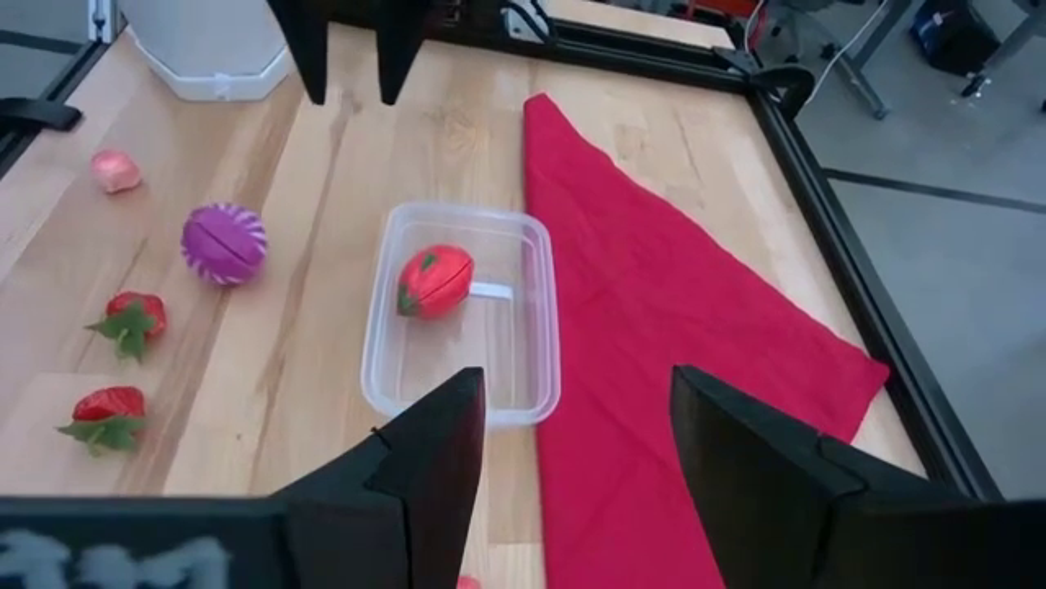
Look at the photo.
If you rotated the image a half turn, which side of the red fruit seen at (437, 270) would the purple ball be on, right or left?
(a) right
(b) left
a
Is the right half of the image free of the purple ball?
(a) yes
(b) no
a
